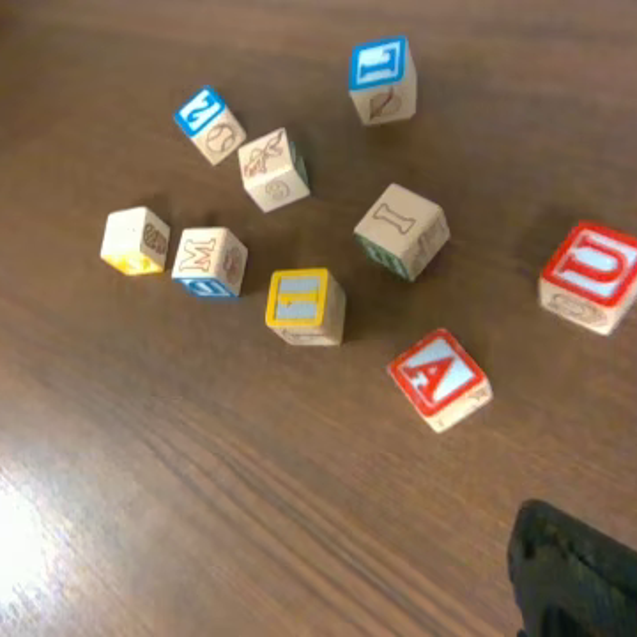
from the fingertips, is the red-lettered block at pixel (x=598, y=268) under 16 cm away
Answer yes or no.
No
